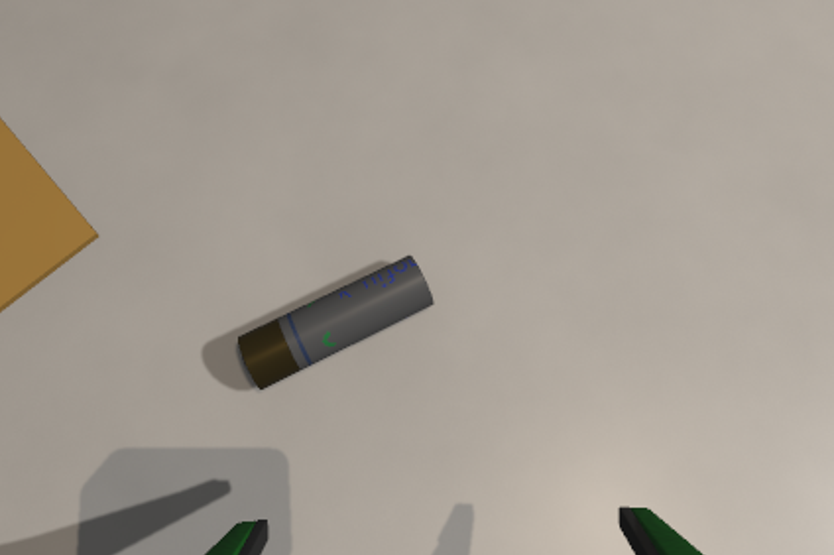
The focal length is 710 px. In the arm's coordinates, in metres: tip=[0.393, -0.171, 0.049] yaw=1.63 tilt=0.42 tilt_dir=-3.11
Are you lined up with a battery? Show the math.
Battery: pixel (335, 321)
Where the gripper would land: (439, 521)
Gap right in the image ≈ -0.035 m
Gap up in the image ≈ 0.066 m
Image right, in the arm's axes = (cos(yaw), sin(yaw)) = (cos(1.63), sin(1.63)) = (-0.059, 0.998)
Image up, in the arm's axes = (-sin(yaw), cos(yaw)) = (-0.998, -0.059)
Move = gap right × image right + gap up × image up = -0.035 × (-0.059, 0.998) + 0.066 × (-0.998, -0.059) = (-0.064, -0.039) m
Target = tip + move = (0.393, -0.171) + (-0.064, -0.039) = (0.329, -0.210) m
Distance to move = √((-0.064)² + (-0.039)²) = 0.075 m
Lined up (within 0.02 m)? 0.075 ≥ 0.02, so no
